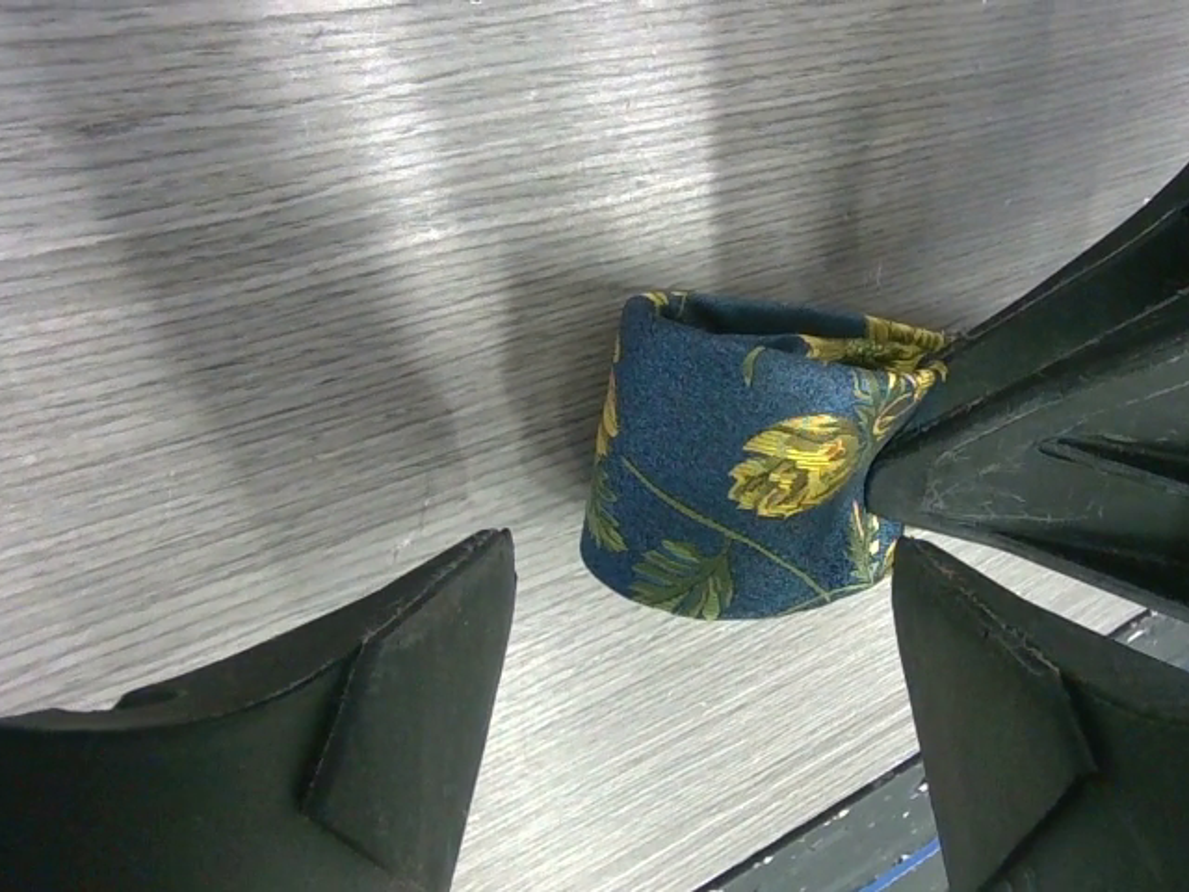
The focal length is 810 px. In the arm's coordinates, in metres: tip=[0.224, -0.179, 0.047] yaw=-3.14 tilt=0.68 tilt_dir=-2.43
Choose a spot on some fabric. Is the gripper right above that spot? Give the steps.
Fabric: pixel (764, 391)
Where the gripper would land: (699, 547)
Gap right in the image ≈ 0.007 m
Gap up in the image ≈ 0.033 m
Image right, in the arm's axes = (cos(yaw), sin(yaw)) = (cos(-3.14), sin(-3.14)) = (-1.000, -0.002)
Image up, in the arm's axes = (-sin(yaw), cos(yaw)) = (0.002, -1.000)
Move = gap right * image right + gap up * image up = 0.007 * (-1.000, -0.002) + 0.033 * (0.002, -1.000) = (-0.007, -0.033) m
Target = tip + move = (0.224, -0.179) + (-0.007, -0.033) = (0.217, -0.212) m
Distance to move = sqrt((-0.007)^2 + (-0.033)^2) = 0.034 m
Lined up (within 0.02 m)? 0.034 >= 0.02, so no
